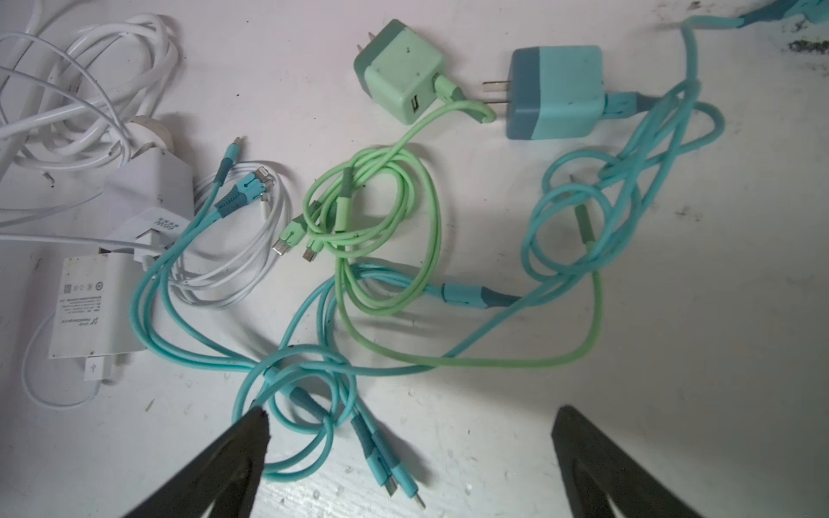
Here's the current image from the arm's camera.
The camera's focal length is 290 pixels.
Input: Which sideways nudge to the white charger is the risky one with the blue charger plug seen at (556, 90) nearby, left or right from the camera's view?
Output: right
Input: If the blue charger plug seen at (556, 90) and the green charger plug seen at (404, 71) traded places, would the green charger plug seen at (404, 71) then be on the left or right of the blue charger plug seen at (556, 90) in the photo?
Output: right
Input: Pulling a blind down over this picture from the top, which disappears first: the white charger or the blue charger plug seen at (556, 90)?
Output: the blue charger plug
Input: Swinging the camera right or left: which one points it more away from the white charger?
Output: right
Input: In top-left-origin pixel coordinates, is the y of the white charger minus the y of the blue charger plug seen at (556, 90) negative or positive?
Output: positive
